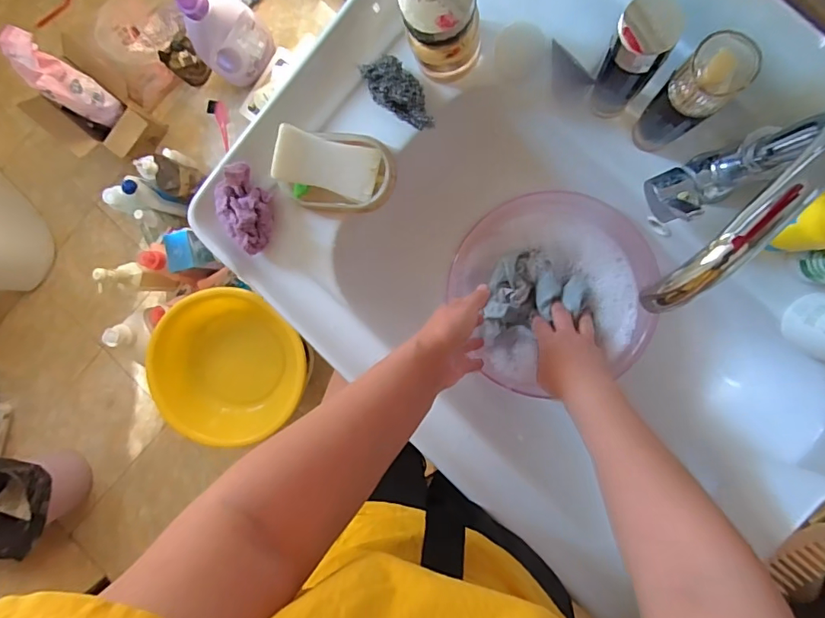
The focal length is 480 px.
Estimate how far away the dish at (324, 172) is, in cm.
51.4
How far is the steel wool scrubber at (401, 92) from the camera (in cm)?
51.6
